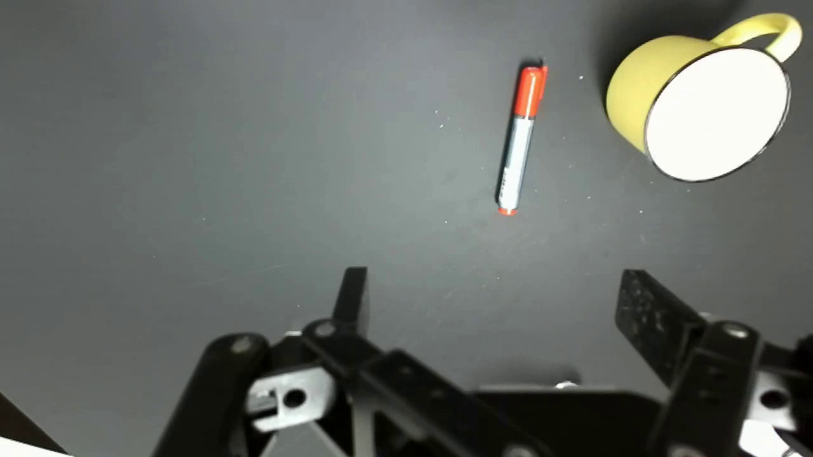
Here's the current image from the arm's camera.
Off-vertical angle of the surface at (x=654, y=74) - 5°
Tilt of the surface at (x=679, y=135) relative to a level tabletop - 1°
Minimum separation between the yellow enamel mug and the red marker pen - 0.051 m
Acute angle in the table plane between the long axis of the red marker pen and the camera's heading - 9°
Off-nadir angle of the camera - 31°
